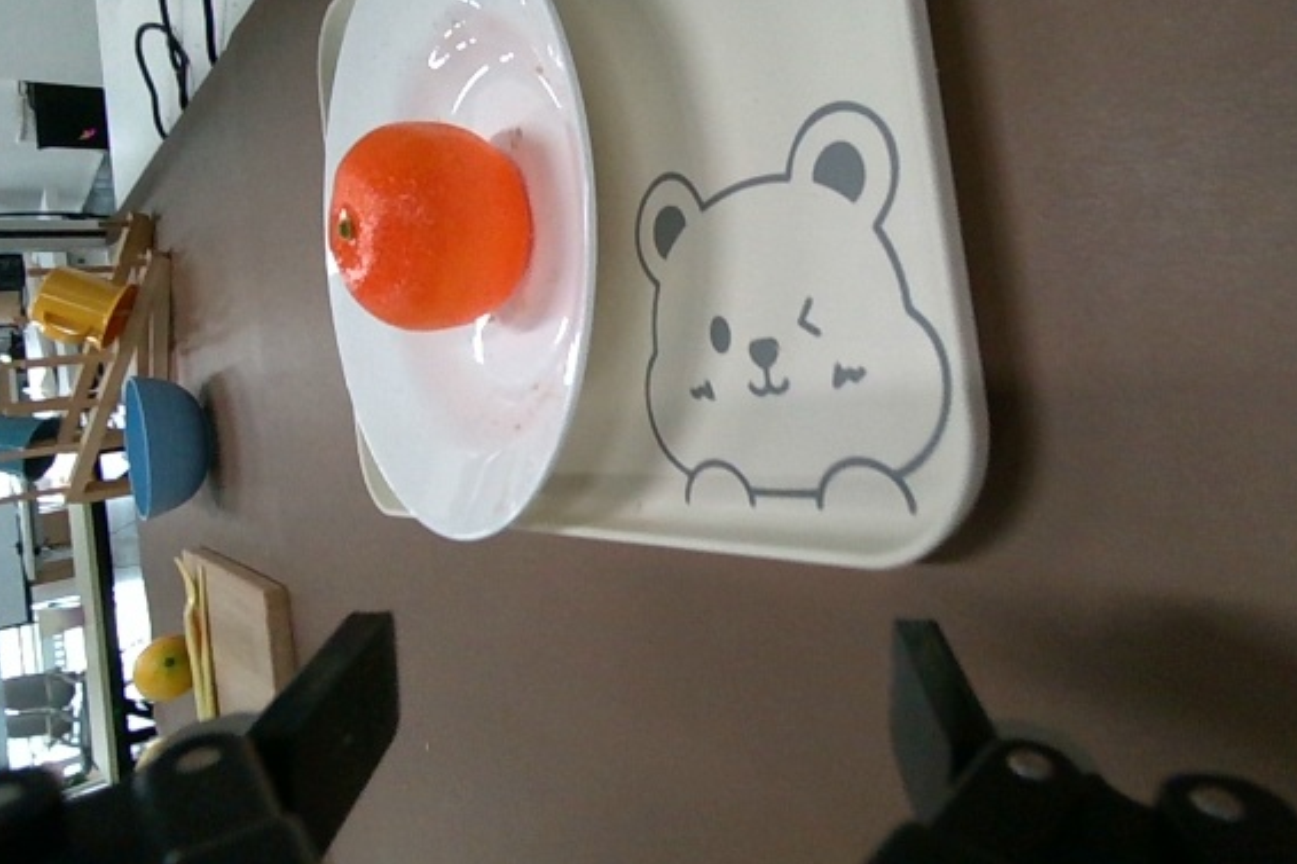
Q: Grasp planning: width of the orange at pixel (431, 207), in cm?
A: 6.9 centimetres
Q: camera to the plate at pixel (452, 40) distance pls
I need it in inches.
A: 13.7 inches
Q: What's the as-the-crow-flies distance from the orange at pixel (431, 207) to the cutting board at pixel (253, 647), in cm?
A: 55.8 centimetres
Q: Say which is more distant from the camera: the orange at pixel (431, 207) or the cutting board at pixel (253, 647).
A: the cutting board
